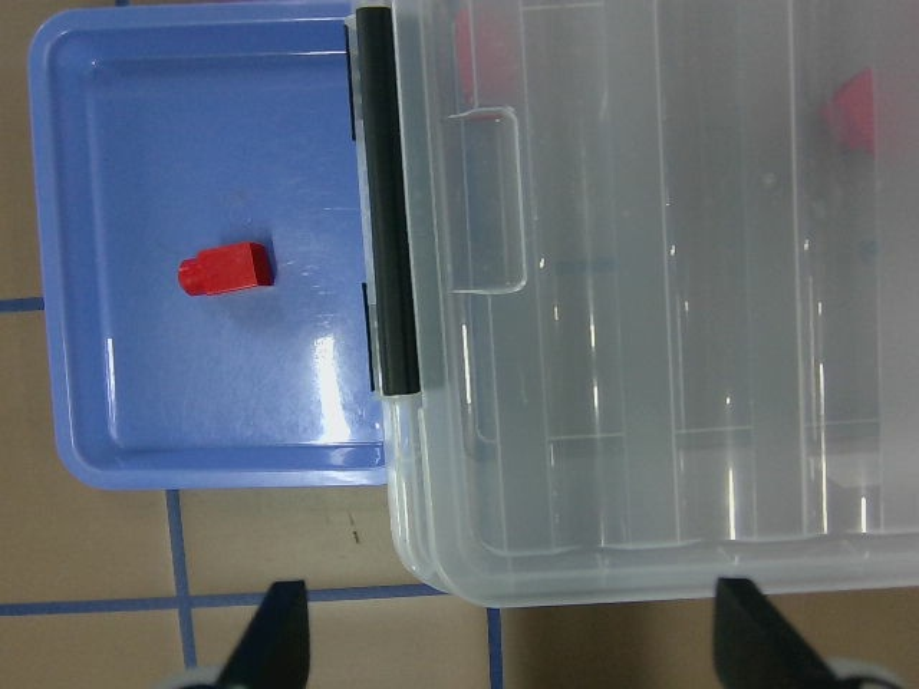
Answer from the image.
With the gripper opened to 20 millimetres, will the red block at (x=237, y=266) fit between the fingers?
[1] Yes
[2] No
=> [2]
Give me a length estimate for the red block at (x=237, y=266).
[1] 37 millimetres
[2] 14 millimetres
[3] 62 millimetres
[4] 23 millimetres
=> [3]
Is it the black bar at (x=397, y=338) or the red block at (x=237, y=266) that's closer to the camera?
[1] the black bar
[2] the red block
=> [1]
